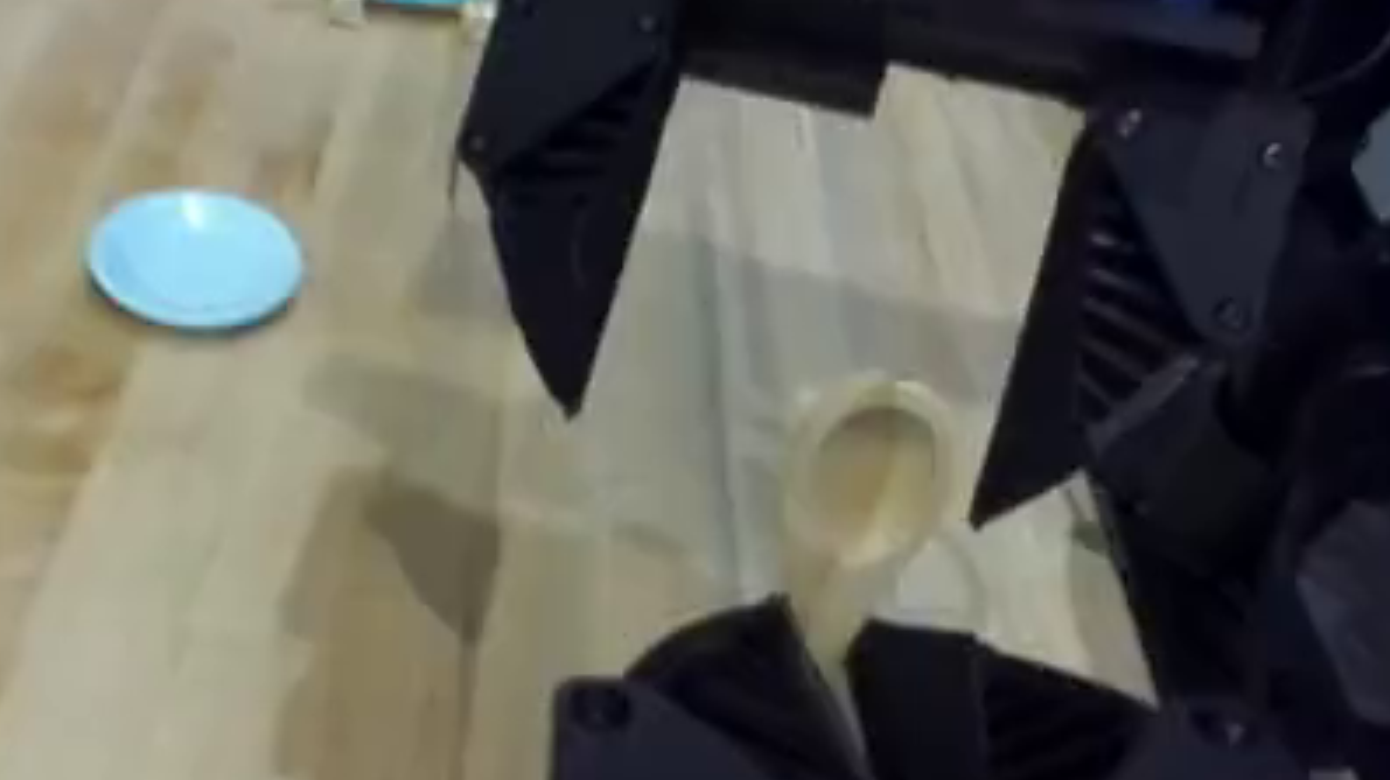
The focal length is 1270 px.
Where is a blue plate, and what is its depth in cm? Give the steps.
Location: (194, 264)
Edges: (85, 258), (302, 258)
Apparent span = 302 - 85 = 217 px
Actual span ~ 8.2 cm
Distance = focal length * actual span / apparent span = 1270 * 8.2 / 217 = 48.0 cm
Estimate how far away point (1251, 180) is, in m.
0.269
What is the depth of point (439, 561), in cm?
43.1
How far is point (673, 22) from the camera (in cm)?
29.1
